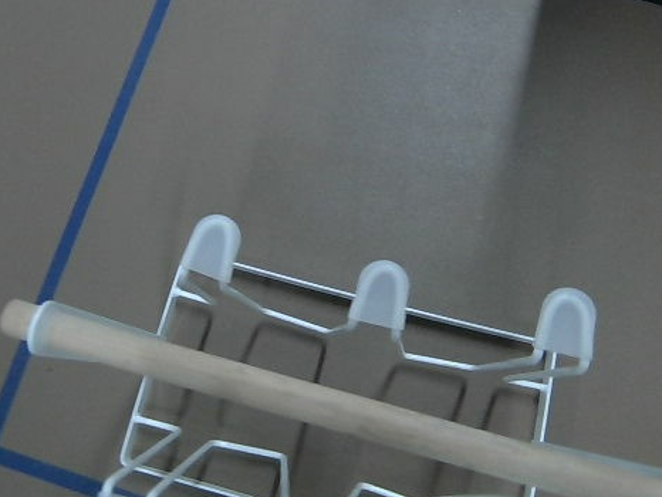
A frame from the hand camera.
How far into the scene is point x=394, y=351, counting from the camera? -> 39.9 cm from the camera.
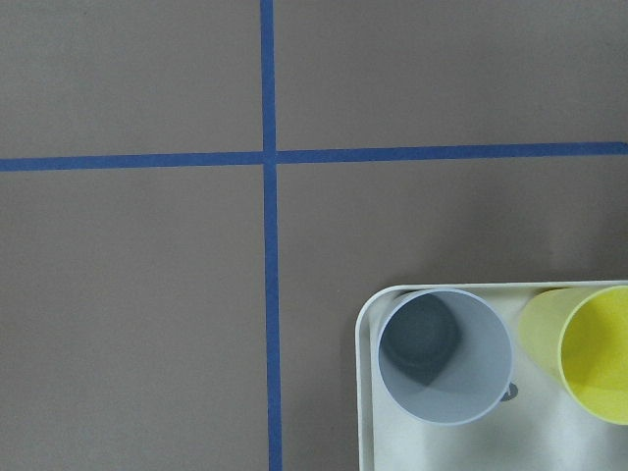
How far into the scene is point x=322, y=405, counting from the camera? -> 34.1 cm from the camera.
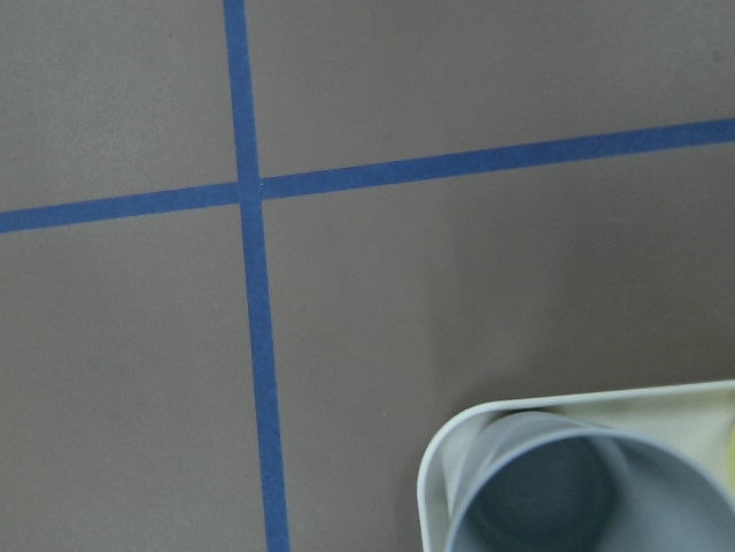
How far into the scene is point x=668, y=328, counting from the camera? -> 21.7 cm from the camera.
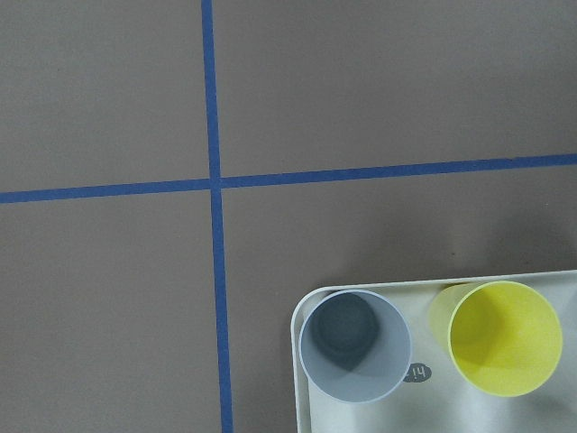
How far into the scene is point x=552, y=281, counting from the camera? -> 36.0 cm from the camera.
